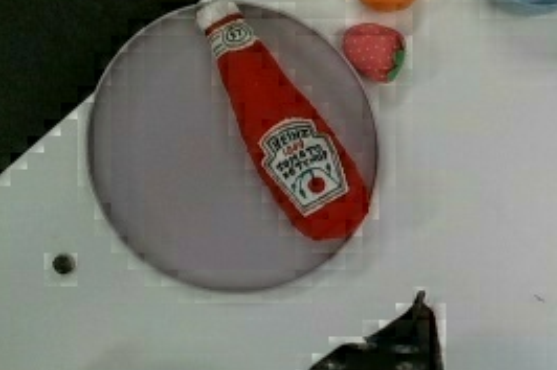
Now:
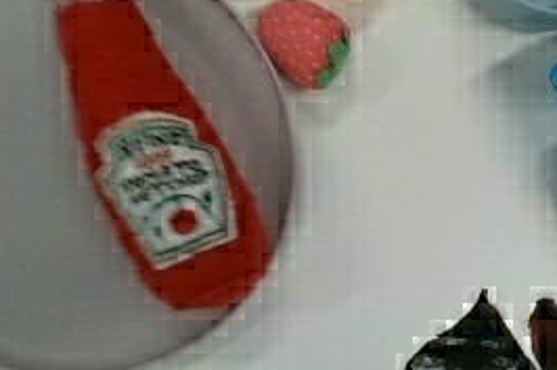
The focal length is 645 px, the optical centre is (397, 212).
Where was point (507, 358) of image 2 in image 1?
on the gripper
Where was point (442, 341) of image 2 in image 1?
on the gripper
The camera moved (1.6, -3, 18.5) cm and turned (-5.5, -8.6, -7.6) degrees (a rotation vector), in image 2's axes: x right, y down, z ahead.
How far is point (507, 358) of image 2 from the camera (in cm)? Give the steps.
In image 1: it moves with the camera, so can't triangulate
Depth by eye ≈ 12.9 cm
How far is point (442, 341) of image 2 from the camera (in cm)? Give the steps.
In image 1: it moves with the camera, so can't triangulate
Depth by eye ≈ 13.8 cm
